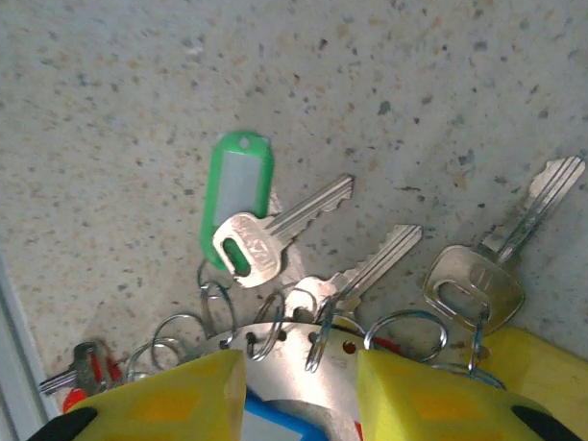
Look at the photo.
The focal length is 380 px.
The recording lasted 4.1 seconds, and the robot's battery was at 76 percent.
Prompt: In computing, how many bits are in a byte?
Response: eight bits

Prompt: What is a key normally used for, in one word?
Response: unlocking

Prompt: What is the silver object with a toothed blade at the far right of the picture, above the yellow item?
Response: a metal key

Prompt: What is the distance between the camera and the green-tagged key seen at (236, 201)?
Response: 0.131 m.

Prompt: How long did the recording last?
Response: 4.1 seconds

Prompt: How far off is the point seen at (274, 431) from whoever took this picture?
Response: 0.134 m.

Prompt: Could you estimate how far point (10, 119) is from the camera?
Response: 0.173 m.

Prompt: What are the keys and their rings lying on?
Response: a speckled grey surface

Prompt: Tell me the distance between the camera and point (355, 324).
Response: 0.119 m.

